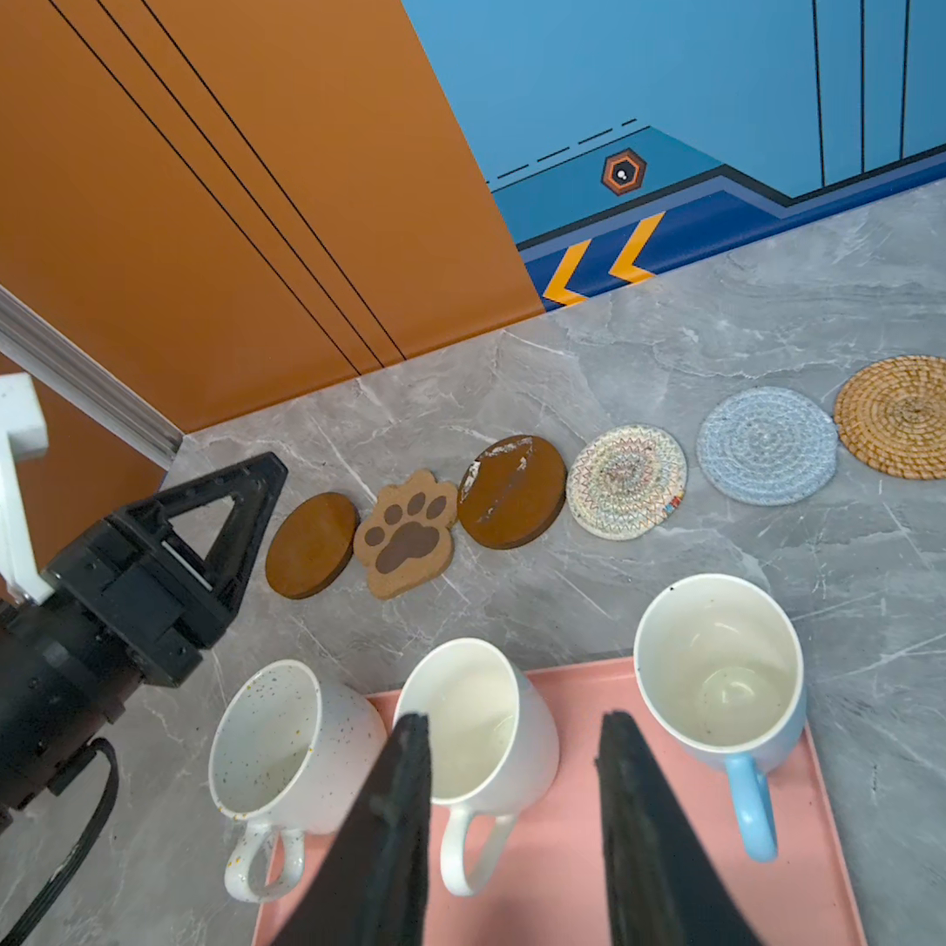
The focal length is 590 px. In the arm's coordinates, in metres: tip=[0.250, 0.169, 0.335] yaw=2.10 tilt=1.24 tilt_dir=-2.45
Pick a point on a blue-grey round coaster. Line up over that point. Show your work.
Blue-grey round coaster: pixel (766, 447)
Where the gripper would land: (769, 901)
Gap right in the image ≈ 0.071 m
Gap up in the image ≈ 0.264 m
Image right, in the arm's axes = (cos(yaw), sin(yaw)) = (cos(2.10), sin(2.10)) = (-0.505, 0.863)
Image up, in the arm's axes = (-sin(yaw), cos(yaw)) = (-0.863, -0.505)
Move = gap right × image right + gap up × image up = 0.071 × (-0.505, 0.863) + 0.264 × (-0.863, -0.505) = (-0.264, -0.072) m
New position = tip + move = (0.250, 0.169) + (-0.264, -0.072) = (-0.014, 0.097) m
Distance to move = √((-0.264)² + (-0.072)²) = 0.274 m
Lined up before moving (within 0.02 m)? 0.274 ≥ 0.02, so no
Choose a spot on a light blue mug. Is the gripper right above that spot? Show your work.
Light blue mug: pixel (720, 665)
Where the gripper would land: (769, 901)
Gap right in the image ≈ 0.001 m
Gap up in the image ≈ 0.111 m
Image right, in the arm's axes = (cos(yaw), sin(yaw)) = (cos(2.10), sin(2.10)) = (-0.505, 0.863)
Image up, in the arm's axes = (-sin(yaw), cos(yaw)) = (-0.863, -0.505)
Move = gap right × image right + gap up × image up = 0.001 × (-0.505, 0.863) + 0.111 × (-0.863, -0.505) = (-0.096, -0.055) m
New position = tip + move = (0.250, 0.169) + (-0.096, -0.055) = (0.154, 0.114) m
Distance to move = √((-0.096)² + (-0.055)²) = 0.111 m
Lined up (within 0.02 m)? 0.111 ≥ 0.02, so no
